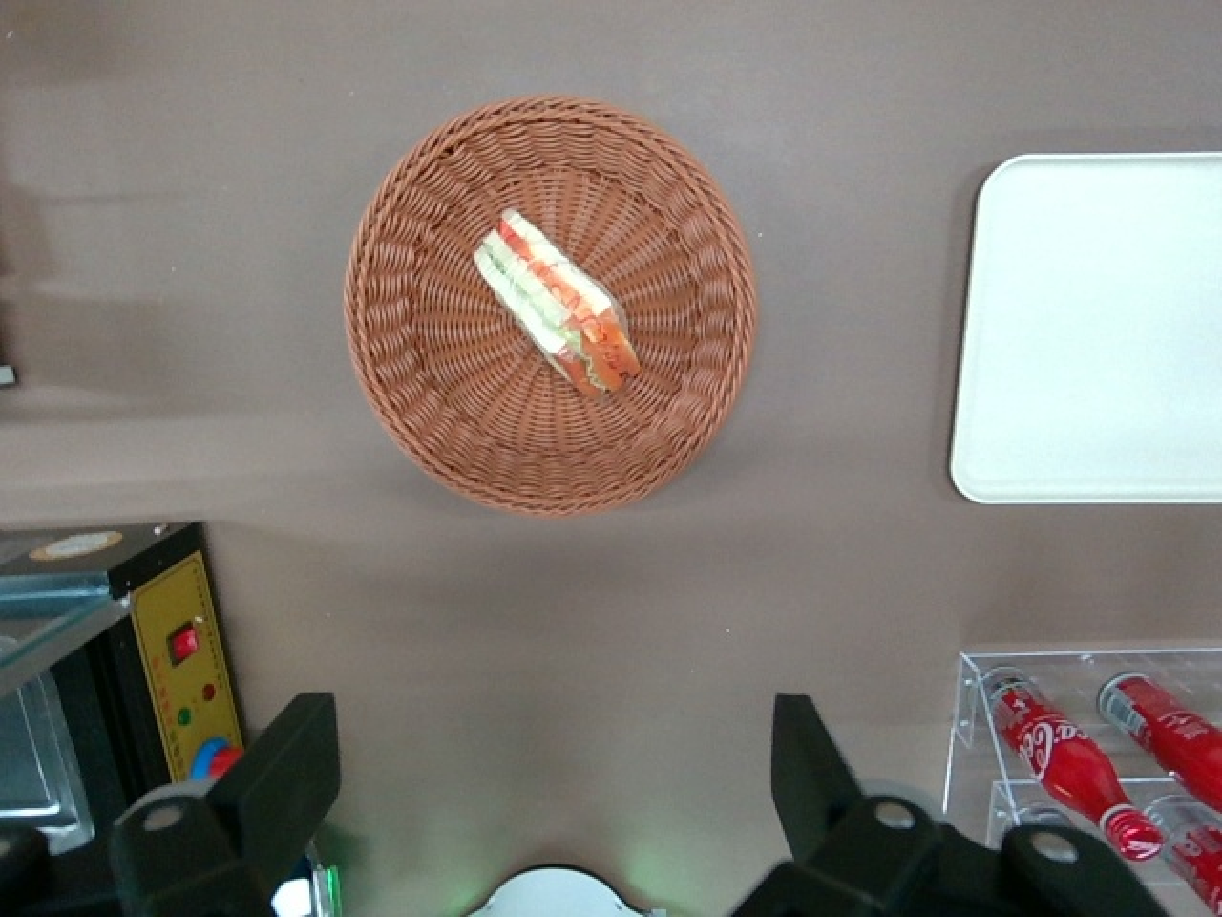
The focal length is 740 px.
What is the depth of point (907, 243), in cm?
56.0
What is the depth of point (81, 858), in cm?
10.4
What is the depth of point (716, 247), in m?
0.525
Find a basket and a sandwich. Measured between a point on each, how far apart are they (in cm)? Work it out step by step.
Basket: at (413, 383), depth ~ 57.0 cm
Sandwich: at (554, 306), depth ~ 46.4 cm
Offset in the image plane ~ 12.3 cm
Depth offset = 57.0 - 46.4 = 10.6 cm
Distance = sqrt(offset in the image plane**2 + depth offset**2) = sqrt(12.3**2 + 10.6**2) = 16.2 cm
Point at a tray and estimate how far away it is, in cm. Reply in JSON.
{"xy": [1100, 325], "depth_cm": 57.0}
